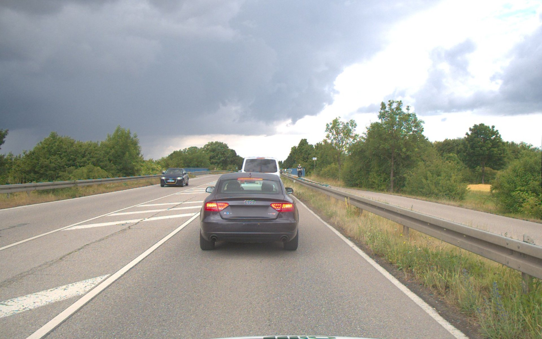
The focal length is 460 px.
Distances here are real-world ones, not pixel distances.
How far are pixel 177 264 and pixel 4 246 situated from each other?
13.0 feet

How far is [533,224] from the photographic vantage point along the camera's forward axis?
42.6 ft

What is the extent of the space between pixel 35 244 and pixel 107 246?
1.44 m

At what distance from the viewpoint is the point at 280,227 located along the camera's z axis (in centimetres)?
754

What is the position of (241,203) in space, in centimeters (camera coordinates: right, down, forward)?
(-57, 59, 765)

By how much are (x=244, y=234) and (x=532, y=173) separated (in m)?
13.4

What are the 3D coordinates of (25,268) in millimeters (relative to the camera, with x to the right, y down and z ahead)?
(-3710, 1431, 6757)

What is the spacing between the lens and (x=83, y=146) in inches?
1653

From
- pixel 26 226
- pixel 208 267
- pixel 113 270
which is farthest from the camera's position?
pixel 26 226

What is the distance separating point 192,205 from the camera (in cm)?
1836

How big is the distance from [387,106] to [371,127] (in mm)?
1704

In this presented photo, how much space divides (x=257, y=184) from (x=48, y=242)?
462 centimetres

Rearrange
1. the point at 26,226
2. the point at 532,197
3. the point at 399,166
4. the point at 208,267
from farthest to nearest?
1. the point at 399,166
2. the point at 532,197
3. the point at 26,226
4. the point at 208,267

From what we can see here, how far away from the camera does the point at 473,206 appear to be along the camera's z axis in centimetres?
1833

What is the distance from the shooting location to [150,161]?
57467 mm

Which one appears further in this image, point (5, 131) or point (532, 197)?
point (5, 131)

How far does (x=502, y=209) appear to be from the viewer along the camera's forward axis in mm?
17478

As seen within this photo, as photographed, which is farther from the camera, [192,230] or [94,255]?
[192,230]

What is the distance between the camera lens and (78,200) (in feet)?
68.5

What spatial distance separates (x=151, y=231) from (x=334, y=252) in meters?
4.75

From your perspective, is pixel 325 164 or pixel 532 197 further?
pixel 325 164

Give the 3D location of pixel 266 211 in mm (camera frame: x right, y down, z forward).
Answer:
(-145, 720, 7649)

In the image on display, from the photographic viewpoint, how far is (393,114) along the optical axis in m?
30.0
